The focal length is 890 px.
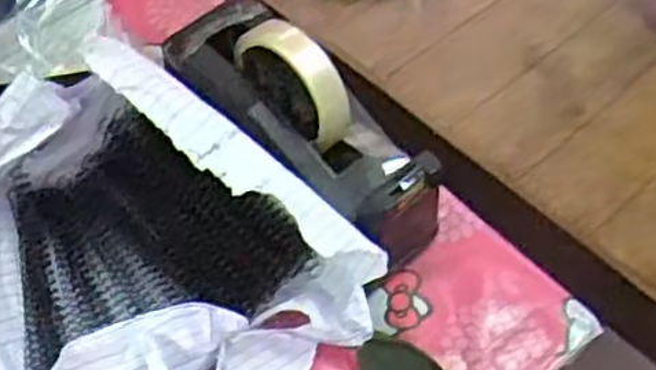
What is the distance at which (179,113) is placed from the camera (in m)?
0.530

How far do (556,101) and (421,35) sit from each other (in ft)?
0.632

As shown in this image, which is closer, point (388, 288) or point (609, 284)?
point (388, 288)

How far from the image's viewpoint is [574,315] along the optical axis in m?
0.596

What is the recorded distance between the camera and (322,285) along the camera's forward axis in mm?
577

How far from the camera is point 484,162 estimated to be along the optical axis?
109.0cm

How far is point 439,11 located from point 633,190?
356mm

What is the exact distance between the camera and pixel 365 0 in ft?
4.043

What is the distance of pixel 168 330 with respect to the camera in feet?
1.736

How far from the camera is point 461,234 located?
0.622 metres

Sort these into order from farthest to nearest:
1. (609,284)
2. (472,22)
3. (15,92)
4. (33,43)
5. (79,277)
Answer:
(472,22), (609,284), (33,43), (79,277), (15,92)

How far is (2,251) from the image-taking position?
57.5 cm

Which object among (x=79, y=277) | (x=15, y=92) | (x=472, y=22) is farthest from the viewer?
(x=472, y=22)

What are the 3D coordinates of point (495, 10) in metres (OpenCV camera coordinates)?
(0.223, -0.233, 1.227)

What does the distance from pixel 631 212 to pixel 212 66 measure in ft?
2.080

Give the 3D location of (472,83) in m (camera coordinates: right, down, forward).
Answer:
(0.175, -0.124, 1.115)

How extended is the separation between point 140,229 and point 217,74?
0.120m

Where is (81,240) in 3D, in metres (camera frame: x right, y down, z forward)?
(-0.169, 0.038, 0.601)

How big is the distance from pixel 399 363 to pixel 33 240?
0.850ft

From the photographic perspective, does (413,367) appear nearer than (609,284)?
Yes

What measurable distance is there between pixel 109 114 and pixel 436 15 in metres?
0.697

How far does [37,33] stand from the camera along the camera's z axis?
659mm

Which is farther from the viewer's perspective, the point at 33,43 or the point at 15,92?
the point at 33,43
